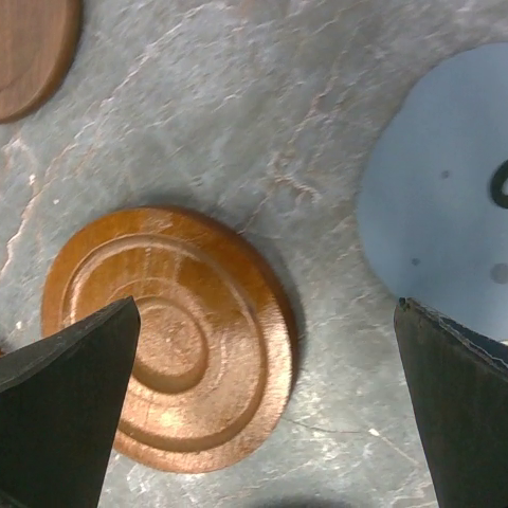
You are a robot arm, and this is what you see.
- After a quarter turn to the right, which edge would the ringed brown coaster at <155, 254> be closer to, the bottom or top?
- top
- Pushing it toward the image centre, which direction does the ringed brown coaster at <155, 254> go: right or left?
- right
